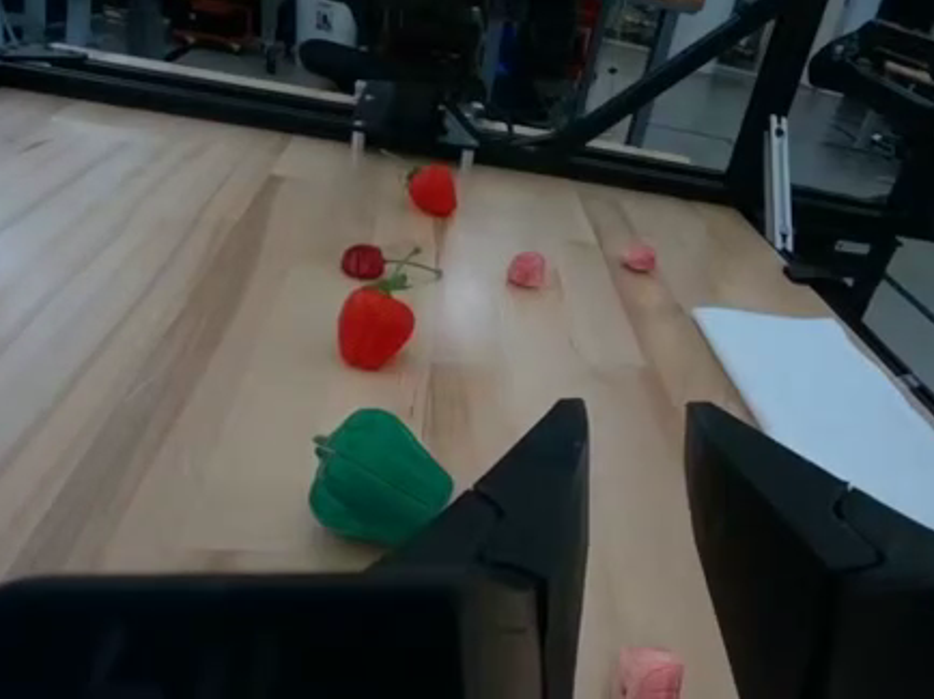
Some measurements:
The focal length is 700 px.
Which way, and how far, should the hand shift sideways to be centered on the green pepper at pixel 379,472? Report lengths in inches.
Left by 3 inches
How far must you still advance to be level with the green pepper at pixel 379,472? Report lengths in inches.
5 inches
